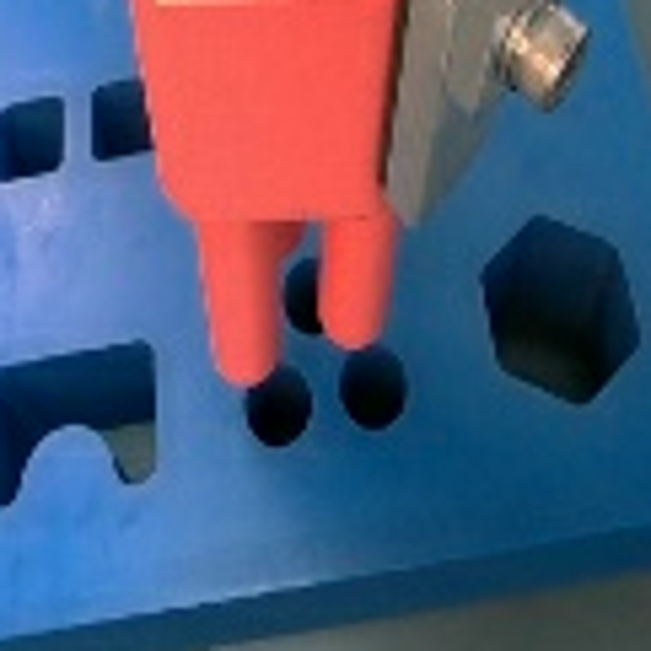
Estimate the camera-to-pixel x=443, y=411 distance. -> About 0.232 metres.
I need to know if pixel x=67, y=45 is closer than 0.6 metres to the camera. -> Yes.
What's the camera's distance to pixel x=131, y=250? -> About 0.252 metres.
